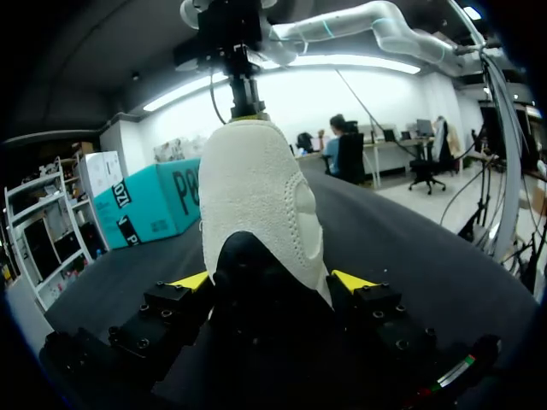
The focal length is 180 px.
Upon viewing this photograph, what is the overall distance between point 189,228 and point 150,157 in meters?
3.811

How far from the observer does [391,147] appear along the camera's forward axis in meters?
3.131

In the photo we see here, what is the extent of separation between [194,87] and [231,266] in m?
3.501

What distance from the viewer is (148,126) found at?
2911 millimetres

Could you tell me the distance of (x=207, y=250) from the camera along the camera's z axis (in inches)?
3.52

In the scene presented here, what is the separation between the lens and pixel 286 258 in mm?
82

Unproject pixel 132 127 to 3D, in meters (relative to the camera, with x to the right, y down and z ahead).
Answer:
(-3.000, -1.732, 2.638)

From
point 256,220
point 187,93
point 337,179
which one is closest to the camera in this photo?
point 256,220

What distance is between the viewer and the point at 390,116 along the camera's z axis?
114.77 inches

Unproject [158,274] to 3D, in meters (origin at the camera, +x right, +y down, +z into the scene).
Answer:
(-0.159, 0.090, 0.200)

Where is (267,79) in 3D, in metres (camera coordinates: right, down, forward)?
(-0.129, -2.438, 2.757)

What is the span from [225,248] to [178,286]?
0.104ft

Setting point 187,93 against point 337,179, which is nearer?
point 337,179

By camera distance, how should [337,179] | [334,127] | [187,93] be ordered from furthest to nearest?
[187,93]
[334,127]
[337,179]

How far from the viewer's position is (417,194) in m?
2.033

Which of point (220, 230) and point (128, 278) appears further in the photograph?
point (128, 278)

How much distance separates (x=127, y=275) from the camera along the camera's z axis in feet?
0.679

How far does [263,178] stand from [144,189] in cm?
34.6

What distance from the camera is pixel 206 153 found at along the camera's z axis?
91 millimetres

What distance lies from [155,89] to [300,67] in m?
2.865

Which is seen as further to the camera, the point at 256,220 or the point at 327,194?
the point at 327,194

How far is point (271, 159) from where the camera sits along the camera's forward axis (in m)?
0.089

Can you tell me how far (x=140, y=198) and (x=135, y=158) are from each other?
3670 mm
